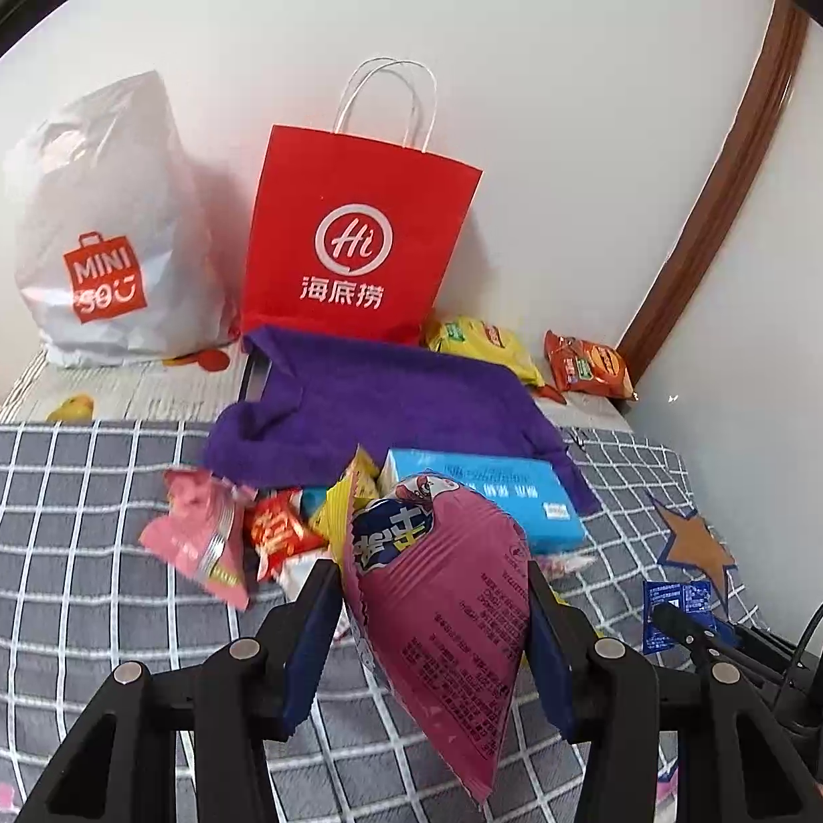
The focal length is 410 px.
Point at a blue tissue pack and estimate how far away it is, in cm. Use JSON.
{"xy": [527, 490], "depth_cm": 32.8}
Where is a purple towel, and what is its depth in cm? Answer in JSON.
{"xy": [334, 397], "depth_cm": 43.3}
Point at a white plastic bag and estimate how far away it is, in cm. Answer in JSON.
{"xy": [115, 273], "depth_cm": 29.2}
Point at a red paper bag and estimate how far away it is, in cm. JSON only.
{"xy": [356, 221], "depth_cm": 38.1}
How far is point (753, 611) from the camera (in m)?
0.394
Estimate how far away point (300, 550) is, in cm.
26.4
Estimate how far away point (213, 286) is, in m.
0.391
